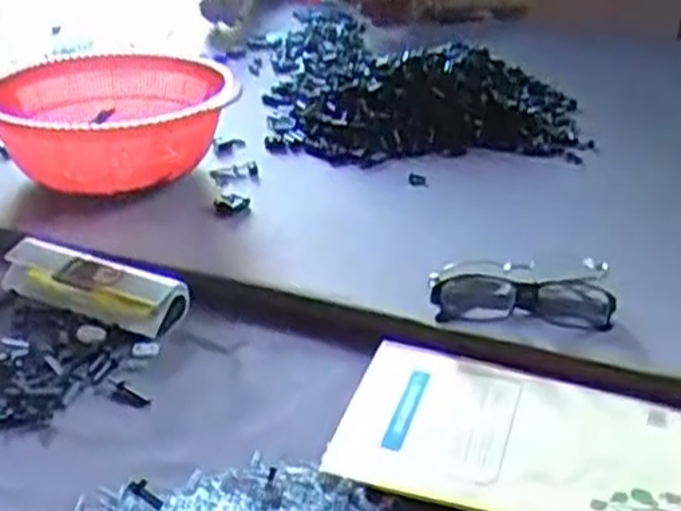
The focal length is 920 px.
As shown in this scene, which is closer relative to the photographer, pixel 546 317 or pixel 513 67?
pixel 546 317

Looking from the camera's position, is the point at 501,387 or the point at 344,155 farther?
the point at 344,155

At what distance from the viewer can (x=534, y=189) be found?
37.79 inches

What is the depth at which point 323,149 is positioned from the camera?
3.222 feet

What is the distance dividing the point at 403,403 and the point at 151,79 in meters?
0.56

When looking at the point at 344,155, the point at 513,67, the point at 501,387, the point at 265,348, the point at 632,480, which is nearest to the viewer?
the point at 632,480

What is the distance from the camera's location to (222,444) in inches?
22.49

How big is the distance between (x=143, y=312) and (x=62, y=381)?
89 mm

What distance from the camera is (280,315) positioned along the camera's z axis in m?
0.69

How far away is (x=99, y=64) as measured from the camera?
102.2cm

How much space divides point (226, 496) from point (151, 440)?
8.8 cm

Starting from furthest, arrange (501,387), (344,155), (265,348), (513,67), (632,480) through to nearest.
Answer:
(513,67) → (344,155) → (265,348) → (501,387) → (632,480)

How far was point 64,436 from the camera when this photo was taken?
0.59 m

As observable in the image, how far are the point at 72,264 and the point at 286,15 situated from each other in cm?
85.9

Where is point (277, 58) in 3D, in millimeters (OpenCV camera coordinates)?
(-89, -281, 1304)

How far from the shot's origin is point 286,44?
135.0cm

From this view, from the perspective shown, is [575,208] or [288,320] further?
[575,208]

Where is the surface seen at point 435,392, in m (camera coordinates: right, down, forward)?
(0.063, 0.091, 0.609)

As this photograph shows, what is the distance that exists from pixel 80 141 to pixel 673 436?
549mm

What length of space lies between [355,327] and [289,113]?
458mm

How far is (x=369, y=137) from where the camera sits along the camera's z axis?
0.97 meters

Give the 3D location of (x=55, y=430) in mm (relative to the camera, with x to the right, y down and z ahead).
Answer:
(-185, 113, 595)

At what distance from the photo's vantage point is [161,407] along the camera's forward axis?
616mm
